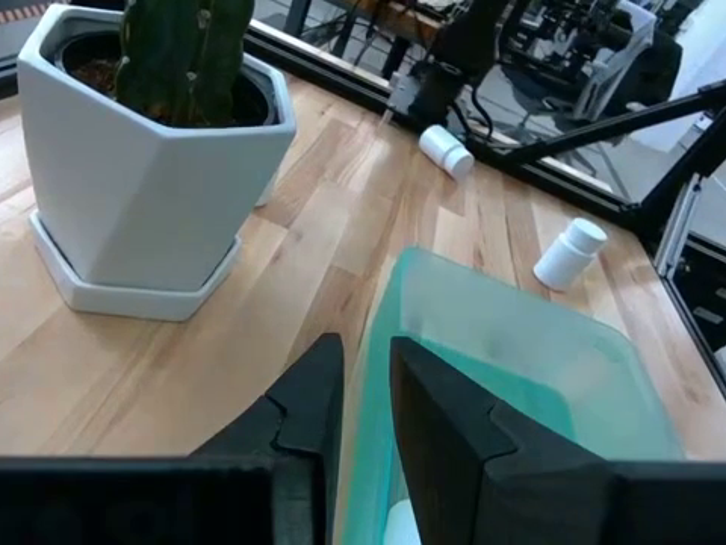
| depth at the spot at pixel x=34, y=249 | 297mm. |
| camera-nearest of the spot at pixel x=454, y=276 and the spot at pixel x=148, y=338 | The spot at pixel x=148, y=338. |
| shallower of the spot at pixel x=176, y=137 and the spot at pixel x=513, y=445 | The spot at pixel x=513, y=445. |
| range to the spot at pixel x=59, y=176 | 235mm. |
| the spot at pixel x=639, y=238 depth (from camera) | 786mm. |
